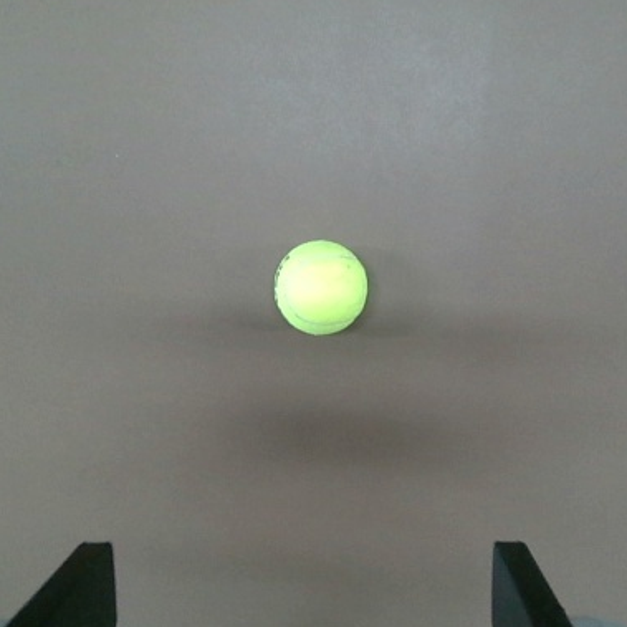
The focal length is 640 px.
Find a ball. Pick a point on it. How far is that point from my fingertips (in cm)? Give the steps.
Where the fingertips would meet: pixel (305, 552), depth ≈ 16.4 cm
Ball: pixel (318, 285), depth ≈ 43.7 cm
Forward = object depth − fingertip depth = 43.7 − 16.4 = 27.3 cm
Right of the fingertips ≈ -0.8 cm
Down from the fingertips ≈ -7.9 cm
Distance = √(forward² + right² + down²) = √(27.3² + (-0.8)² + (-7.9)²) = 28.4 cm
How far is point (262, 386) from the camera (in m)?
0.503
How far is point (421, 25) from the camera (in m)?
0.448
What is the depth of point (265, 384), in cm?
50.3
